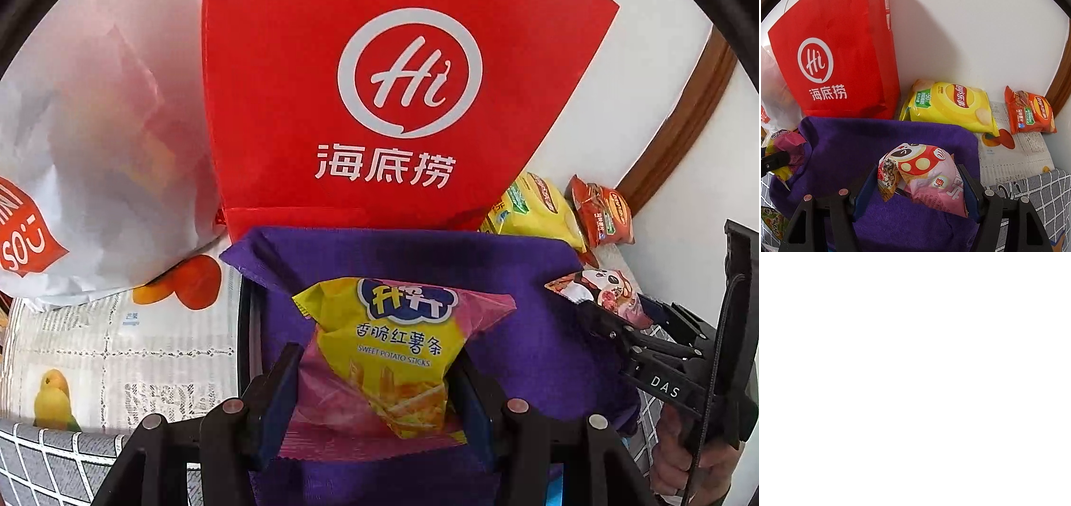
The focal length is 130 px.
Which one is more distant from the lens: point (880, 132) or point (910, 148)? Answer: point (880, 132)
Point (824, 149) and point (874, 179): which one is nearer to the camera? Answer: point (874, 179)
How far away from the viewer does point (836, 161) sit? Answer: 19.4 centimetres
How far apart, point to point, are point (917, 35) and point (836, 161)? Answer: 27.5 centimetres
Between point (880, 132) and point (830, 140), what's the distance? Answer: 11.2 centimetres
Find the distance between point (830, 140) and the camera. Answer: 22.2 centimetres
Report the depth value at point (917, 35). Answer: 21.1 centimetres
